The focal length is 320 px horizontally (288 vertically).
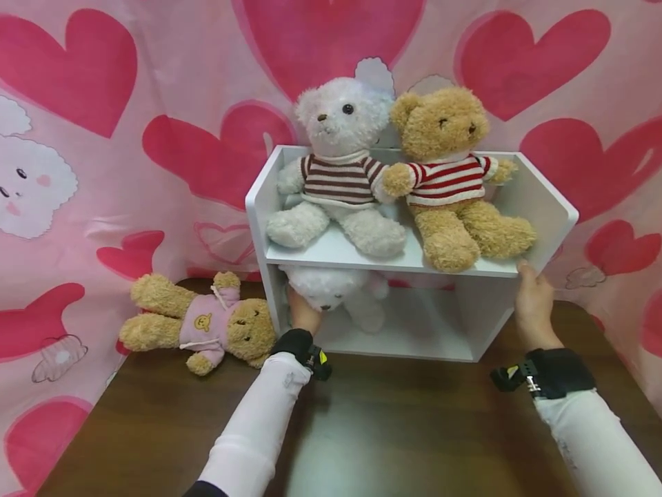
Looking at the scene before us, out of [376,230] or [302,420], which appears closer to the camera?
[376,230]

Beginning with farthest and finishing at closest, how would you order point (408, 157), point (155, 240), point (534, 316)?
point (155, 240) → point (408, 157) → point (534, 316)

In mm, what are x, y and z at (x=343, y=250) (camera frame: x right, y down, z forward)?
(19, 4, 481)

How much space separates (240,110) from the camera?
0.499 meters

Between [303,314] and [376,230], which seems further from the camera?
[303,314]

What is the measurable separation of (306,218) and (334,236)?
2.50 inches

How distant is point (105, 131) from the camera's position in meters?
0.432

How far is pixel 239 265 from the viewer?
753 mm

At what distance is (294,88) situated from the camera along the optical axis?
487mm

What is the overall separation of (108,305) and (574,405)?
737 mm

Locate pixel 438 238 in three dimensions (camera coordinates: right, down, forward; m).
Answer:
(0.144, -0.014, 0.429)

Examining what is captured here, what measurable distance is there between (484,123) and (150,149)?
18.79 inches

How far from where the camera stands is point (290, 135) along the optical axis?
1.783 ft

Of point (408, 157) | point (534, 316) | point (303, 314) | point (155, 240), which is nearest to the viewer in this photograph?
point (534, 316)

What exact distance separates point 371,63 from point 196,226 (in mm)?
457

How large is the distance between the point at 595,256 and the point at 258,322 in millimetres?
706

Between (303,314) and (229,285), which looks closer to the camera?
(303,314)

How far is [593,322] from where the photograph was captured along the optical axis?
2.361 ft

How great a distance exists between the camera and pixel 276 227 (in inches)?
17.90

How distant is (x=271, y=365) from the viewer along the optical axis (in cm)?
44.2

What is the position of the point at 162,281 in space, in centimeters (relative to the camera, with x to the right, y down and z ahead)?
(-32.1, 7.0, 60.5)

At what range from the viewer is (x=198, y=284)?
839mm

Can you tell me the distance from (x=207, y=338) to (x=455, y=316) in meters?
0.523
